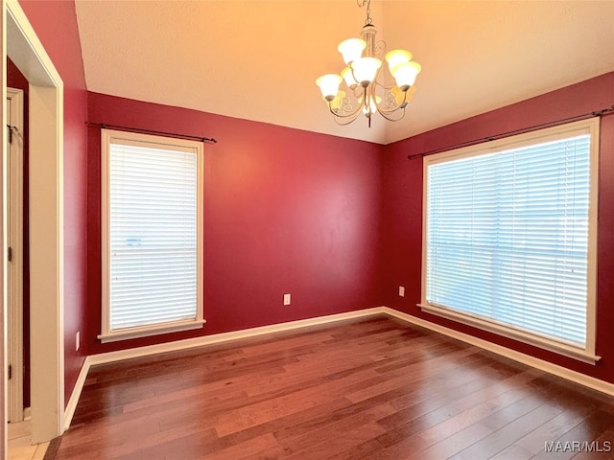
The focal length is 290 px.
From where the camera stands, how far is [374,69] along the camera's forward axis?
1.73 metres

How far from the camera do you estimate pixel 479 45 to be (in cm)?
253

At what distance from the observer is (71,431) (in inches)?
69.7

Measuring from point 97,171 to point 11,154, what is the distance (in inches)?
35.5

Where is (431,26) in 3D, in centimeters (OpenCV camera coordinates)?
(112, -183, 263)

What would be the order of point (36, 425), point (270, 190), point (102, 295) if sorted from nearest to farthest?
point (36, 425), point (102, 295), point (270, 190)

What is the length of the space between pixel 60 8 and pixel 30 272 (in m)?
1.57

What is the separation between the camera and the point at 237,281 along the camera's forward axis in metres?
3.25

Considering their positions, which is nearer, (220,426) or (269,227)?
(220,426)

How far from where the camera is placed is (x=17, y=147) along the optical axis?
175cm

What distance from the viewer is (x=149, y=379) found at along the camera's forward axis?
238 centimetres

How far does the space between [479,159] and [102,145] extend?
371 cm

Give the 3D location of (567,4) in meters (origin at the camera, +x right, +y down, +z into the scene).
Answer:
(1.80, -1.56, 2.02)

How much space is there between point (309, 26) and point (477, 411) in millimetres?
3338

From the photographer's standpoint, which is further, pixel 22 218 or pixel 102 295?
pixel 102 295

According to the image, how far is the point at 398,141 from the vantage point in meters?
4.08

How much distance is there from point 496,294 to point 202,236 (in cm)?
307

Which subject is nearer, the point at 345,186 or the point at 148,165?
the point at 148,165

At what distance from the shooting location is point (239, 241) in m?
3.26

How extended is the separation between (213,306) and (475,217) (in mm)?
2993

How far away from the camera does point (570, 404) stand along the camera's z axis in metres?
2.09

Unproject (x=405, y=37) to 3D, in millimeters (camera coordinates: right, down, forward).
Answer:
(967, -1892, 2873)

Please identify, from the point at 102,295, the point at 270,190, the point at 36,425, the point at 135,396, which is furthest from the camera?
the point at 270,190
